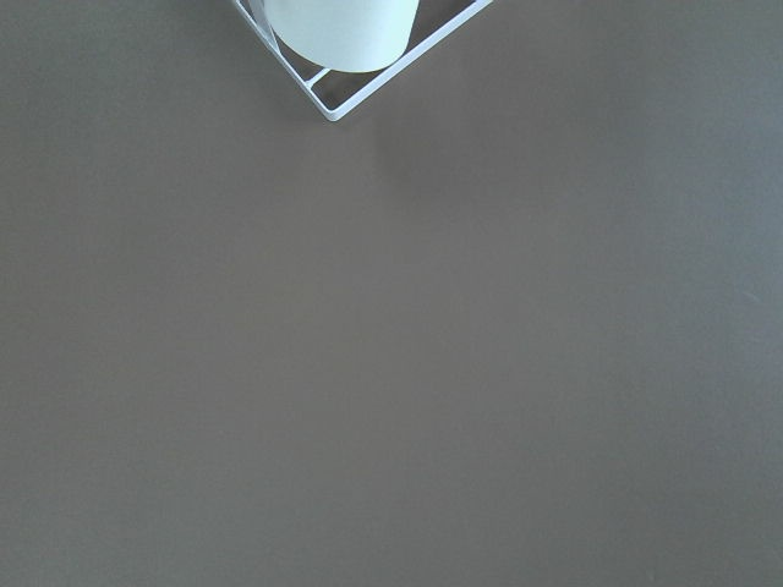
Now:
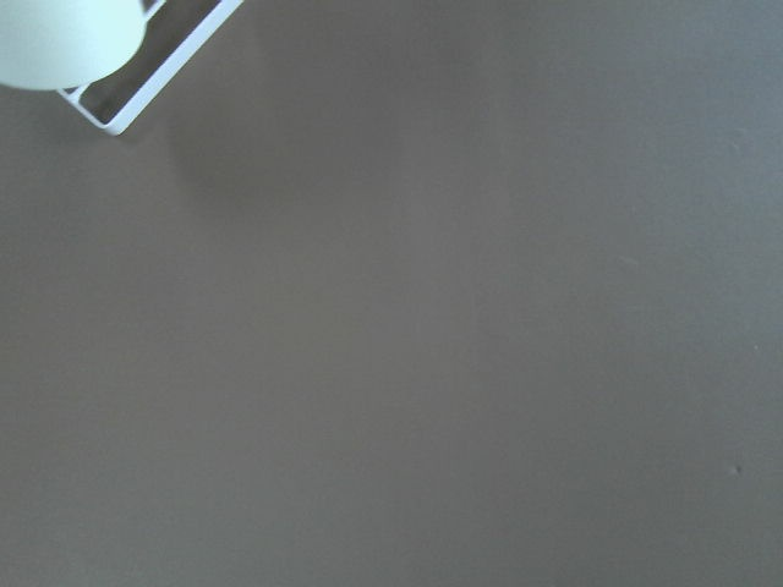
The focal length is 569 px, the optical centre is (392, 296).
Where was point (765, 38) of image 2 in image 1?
out of view
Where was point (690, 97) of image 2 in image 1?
out of view
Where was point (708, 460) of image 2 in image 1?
out of view
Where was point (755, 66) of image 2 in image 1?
out of view
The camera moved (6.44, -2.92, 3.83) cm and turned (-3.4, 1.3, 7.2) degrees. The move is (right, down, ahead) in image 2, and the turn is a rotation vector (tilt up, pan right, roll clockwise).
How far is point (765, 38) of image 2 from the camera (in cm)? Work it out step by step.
Same point in image 1: out of view, so can't triangulate
Estimated depth ≈ 29.8 cm
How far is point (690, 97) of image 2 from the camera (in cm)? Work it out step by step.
Same point in image 1: out of view, so can't triangulate
Estimated depth ≈ 29.4 cm
